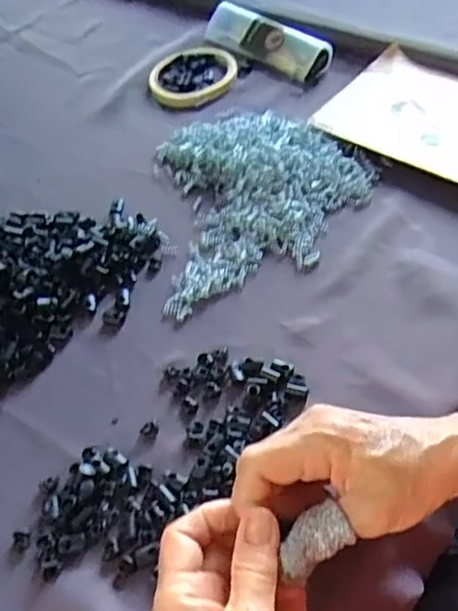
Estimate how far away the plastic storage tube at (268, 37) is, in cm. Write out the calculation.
Endpoints: (209, 20), (327, 68)
Real span ≈ 13.7 cm
Span in the image = √((327 − 209)² + (68 − 20)²) = 127 px
Focal length ≈ 580 px
Distance from the camera = focal length × real span ÷ span in the image = 580 × 13.7 ÷ 127 = 62.6 cm
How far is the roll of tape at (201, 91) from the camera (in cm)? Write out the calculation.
Endpoints: (149, 92), (237, 63)
Real span ≈ 9.6 cm
Span in the image = √((237 − 149)² + (92 − 63)²) = 93 px
Distance from the camera = focal length × real span ÷ span in the image = 580 × 9.6 ÷ 93 = 59.9 cm
